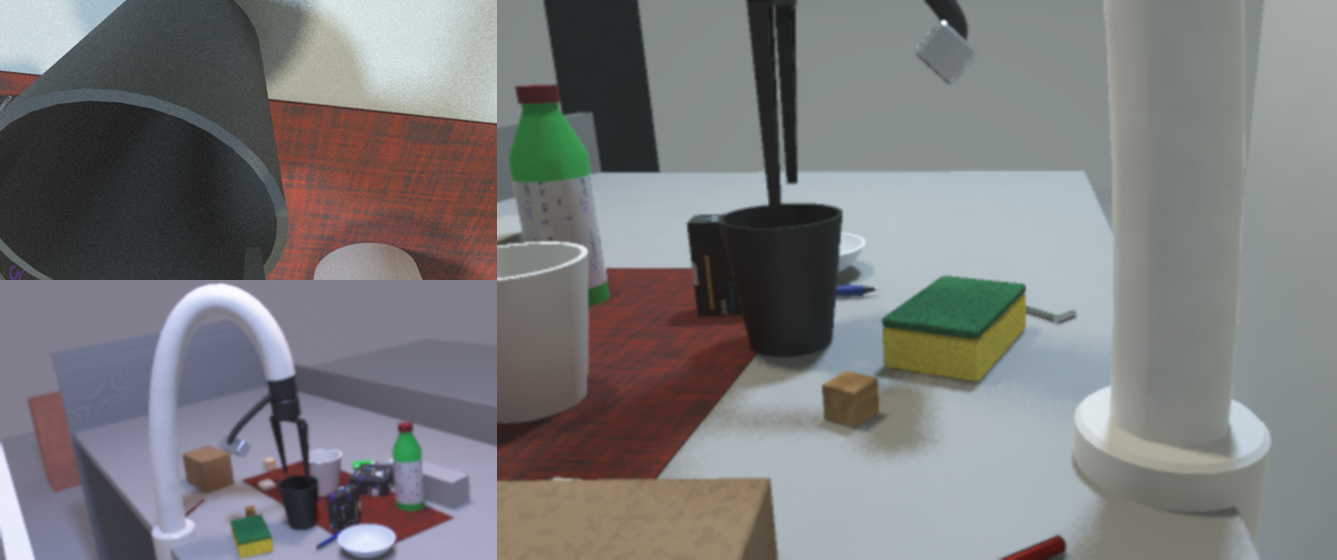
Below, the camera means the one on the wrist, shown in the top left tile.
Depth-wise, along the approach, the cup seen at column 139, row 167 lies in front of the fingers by 6.7 cm.
